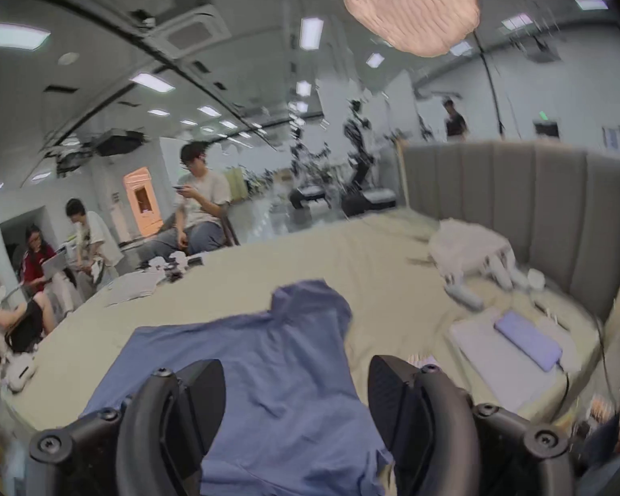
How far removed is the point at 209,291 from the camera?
0.756m

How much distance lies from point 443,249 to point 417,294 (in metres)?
0.214

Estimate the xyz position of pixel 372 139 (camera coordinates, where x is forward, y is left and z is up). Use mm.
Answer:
(2624, -799, 1364)

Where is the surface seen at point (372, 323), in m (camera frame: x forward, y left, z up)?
(0.469, -0.139, -0.163)

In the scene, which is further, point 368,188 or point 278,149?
point 278,149

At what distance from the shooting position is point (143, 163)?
5.922 m

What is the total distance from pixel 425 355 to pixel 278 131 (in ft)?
27.421

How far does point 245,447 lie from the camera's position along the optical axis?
240mm

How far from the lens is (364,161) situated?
8.920 ft

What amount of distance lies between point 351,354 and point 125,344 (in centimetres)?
64.5

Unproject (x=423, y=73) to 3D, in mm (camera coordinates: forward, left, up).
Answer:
(6350, -4366, 6606)

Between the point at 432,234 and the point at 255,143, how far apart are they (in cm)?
783.9

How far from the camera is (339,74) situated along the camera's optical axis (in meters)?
5.103

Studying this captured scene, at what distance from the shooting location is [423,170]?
974 millimetres

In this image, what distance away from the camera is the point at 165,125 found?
604.2cm

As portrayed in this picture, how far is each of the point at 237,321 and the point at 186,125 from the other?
27.493ft

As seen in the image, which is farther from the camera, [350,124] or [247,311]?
[350,124]

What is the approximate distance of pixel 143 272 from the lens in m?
0.934

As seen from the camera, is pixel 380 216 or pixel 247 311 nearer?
pixel 247 311

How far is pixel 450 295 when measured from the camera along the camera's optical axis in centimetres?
48.9

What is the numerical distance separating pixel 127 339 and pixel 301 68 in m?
7.872

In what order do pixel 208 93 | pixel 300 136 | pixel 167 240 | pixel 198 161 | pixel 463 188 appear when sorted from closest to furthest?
pixel 463 188 < pixel 167 240 < pixel 198 161 < pixel 300 136 < pixel 208 93

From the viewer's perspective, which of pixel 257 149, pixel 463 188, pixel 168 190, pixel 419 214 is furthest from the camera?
pixel 257 149
